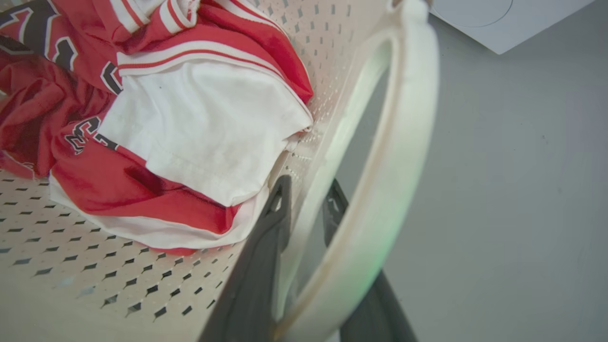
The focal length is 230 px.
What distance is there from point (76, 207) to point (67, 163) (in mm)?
34

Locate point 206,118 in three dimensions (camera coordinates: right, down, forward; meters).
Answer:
(-0.079, -0.040, 0.190)

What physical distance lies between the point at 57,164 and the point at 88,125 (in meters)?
0.040

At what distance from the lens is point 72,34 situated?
7.69 inches

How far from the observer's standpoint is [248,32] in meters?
0.201

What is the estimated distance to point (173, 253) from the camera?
17.5 centimetres

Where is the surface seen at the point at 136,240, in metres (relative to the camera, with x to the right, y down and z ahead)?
(-0.122, 0.053, 0.168)

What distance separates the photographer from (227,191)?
19.6cm

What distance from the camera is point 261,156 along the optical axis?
200mm

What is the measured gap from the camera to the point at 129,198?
0.175 metres

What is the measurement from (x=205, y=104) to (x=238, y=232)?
0.108 metres

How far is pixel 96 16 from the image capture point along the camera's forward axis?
0.642ft

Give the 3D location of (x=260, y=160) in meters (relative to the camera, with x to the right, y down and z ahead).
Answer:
(-0.037, -0.006, 0.201)

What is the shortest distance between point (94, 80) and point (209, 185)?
137mm

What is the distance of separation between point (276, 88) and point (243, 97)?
0.028m

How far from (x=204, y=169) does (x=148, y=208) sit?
5.0 centimetres

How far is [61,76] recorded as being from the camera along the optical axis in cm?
19.4

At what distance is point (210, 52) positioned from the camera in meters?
0.187
